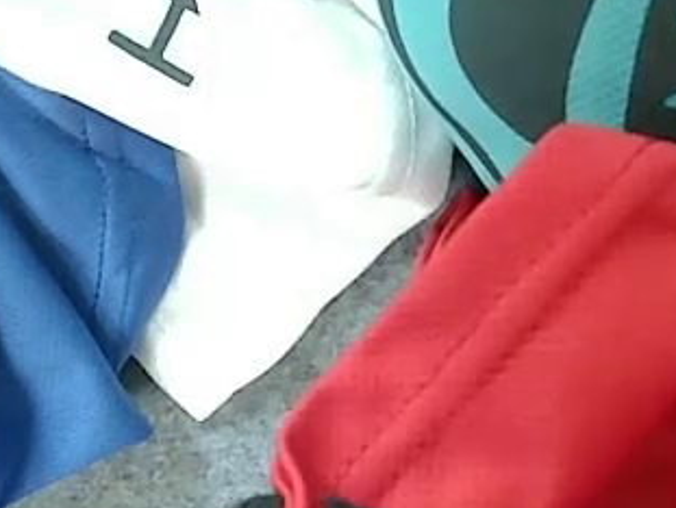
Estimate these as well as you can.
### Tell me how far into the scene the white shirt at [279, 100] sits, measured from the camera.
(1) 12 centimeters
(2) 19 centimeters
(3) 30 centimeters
2

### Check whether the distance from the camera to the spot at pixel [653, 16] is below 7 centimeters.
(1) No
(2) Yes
1

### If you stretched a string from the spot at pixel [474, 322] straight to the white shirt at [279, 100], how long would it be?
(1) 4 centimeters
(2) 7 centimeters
2

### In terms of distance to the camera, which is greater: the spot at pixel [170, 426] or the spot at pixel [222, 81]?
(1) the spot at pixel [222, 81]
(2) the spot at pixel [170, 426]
2

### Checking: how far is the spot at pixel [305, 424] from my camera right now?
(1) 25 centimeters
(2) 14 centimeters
2

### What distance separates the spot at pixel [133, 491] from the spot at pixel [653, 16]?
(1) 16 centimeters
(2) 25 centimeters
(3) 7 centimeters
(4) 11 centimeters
1

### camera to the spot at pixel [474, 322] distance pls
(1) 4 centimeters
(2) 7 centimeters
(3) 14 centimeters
3

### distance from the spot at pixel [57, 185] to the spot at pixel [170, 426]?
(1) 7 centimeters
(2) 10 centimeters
1

